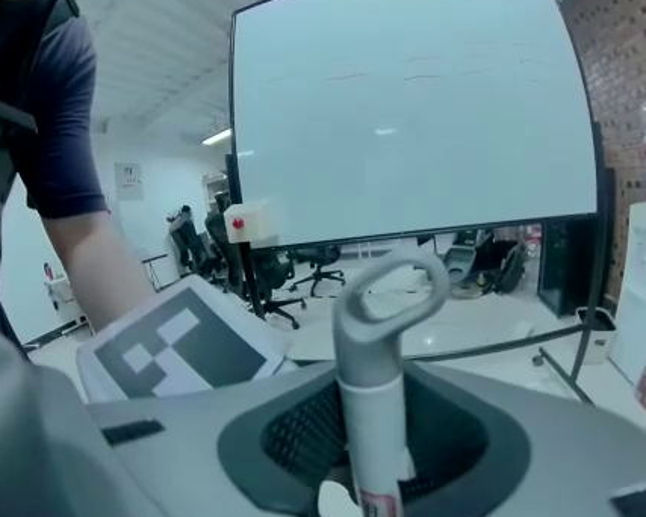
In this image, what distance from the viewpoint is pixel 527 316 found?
1.175m

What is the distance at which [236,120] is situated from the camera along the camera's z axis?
673 millimetres

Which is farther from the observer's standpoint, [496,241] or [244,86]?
[496,241]

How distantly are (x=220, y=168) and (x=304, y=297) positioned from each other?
152.43 inches

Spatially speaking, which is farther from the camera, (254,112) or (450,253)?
(450,253)

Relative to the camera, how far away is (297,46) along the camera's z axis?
1.818ft

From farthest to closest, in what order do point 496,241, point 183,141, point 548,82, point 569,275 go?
point 183,141 > point 496,241 > point 569,275 > point 548,82

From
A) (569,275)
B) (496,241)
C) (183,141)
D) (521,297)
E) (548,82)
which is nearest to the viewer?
(548,82)

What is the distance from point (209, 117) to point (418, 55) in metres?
4.390

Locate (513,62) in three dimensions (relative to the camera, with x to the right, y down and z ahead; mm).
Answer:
(528, -583, 375)

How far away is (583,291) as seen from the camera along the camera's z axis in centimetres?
91.4

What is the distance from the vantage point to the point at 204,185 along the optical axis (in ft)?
14.973

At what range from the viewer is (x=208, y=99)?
303.2 cm

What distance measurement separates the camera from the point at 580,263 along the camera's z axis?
2.926ft

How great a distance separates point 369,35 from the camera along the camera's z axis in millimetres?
485

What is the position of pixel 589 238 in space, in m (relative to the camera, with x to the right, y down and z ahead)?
(1.661, -0.095, 0.833)

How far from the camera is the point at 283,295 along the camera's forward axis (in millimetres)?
2622

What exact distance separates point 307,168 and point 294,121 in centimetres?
15.1

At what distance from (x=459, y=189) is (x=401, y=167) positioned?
0.574ft

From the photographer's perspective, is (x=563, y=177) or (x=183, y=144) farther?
(x=183, y=144)

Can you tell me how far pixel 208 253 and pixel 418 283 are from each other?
2885mm

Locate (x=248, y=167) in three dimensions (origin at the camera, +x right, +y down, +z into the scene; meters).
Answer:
(-0.243, -0.283, 0.696)

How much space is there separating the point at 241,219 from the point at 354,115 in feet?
1.397
